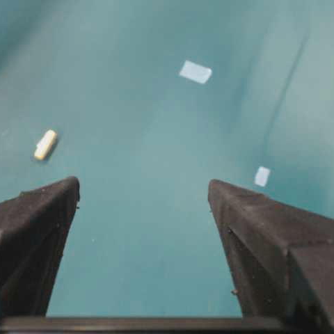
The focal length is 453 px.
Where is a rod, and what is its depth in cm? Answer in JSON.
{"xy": [44, 145], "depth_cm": 36.0}
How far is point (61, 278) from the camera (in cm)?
33.7
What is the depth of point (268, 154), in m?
0.419
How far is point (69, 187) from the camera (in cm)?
14.1
